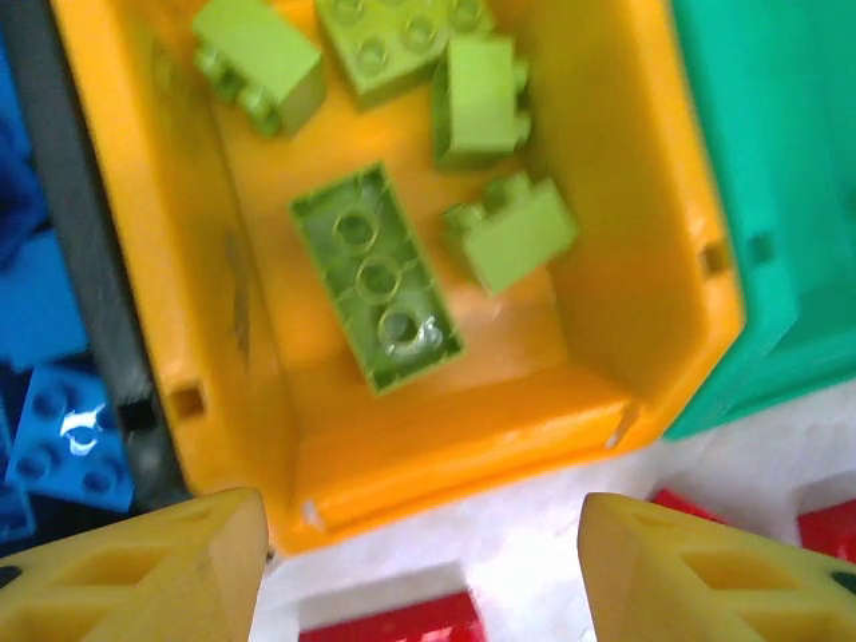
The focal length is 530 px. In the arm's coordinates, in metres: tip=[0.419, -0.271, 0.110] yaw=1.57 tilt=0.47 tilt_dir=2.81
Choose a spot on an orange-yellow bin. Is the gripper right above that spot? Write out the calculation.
Orange-yellow bin: pixel (586, 357)
Where the gripper would land: (390, 444)
Error right in the image: about 0.067 m
Error up in the image: about 0.023 m
Image right, in the arm's axes = (cos(yaw), sin(yaw)) = (cos(1.57), sin(1.57)) = (0.001, 1.000)
Image up, in the arm's axes = (-sin(yaw), cos(yaw)) = (-1.000, 0.001)
Move = error right * image right + error up * image up = 0.067 * (0.001, 1.000) + 0.023 * (-1.000, 0.001) = (-0.023, 0.067) m
New position = tip + move = (0.419, -0.271) + (-0.023, 0.067) = (0.396, -0.204) m
Distance to move = sqrt((-0.023)^2 + 0.067^2) = 0.071 m
Lined up (within 0.02 m)? 0.071 >= 0.02, so no
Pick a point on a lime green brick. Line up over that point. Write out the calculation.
Lime green brick: pixel (260, 63)
Where the gripper would land: (390, 444)
Error right in the image: about -0.036 m
Error up in the image: about 0.105 m
Image right, in the arm's axes = (cos(yaw), sin(yaw)) = (cos(1.57), sin(1.57)) = (0.001, 1.000)
Image up, in the arm's axes = (-sin(yaw), cos(yaw)) = (-1.000, 0.001)
Move = error right * image right + error up * image up = -0.036 * (0.001, 1.000) + 0.105 * (-1.000, 0.001) = (-0.105, -0.036) m
New position = tip + move = (0.419, -0.271) + (-0.105, -0.036) = (0.314, -0.307) m
Distance to move = sqrt((-0.105)^2 + (-0.036)^2) = 0.111 m
Lined up before moving (within 0.02 m)? 0.111 >= 0.02, so no
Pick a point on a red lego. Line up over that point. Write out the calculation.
Red lego: pixel (827, 531)
Where the gripper would land: (390, 444)
Error right in the image: about 0.170 m
Error up in the image: about -0.044 m
Image right, in the arm's axes = (cos(yaw), sin(yaw)) = (cos(1.57), sin(1.57)) = (0.001, 1.000)
Image up, in the arm's axes = (-sin(yaw), cos(yaw)) = (-1.000, 0.001)
Move = error right * image right + error up * image up = 0.170 * (0.001, 1.000) + (-0.044) * (-1.000, 0.001) = (0.044, 0.170) m
New position = tip + move = (0.419, -0.271) + (0.044, 0.170) = (0.463, -0.101) m
Distance to move = sqrt(0.044^2 + 0.170^2) = 0.176 m
Lined up before moving (within 0.02 m)? 0.176 >= 0.02, so no
